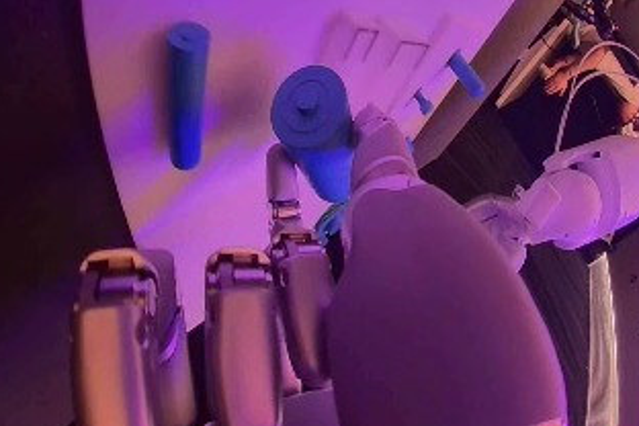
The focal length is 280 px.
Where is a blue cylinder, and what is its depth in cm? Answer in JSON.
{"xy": [187, 41], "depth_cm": 6.9}
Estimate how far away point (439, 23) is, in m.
0.187
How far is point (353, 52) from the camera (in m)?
0.128
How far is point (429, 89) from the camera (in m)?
0.271
